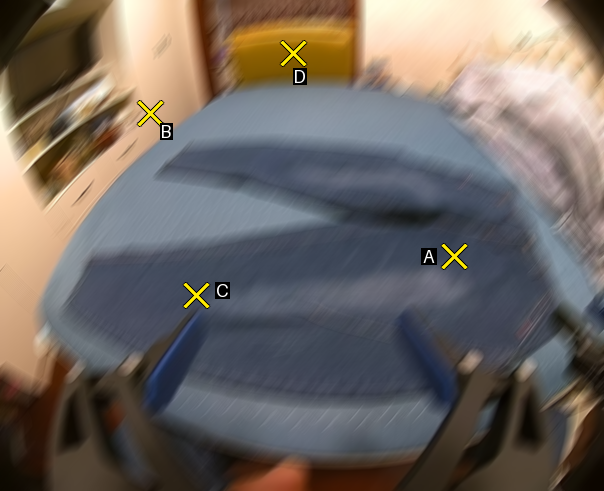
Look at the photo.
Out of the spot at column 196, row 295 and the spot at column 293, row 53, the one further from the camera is the spot at column 293, row 53.
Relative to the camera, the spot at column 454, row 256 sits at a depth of 13 inches.
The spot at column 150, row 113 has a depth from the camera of 57 inches.
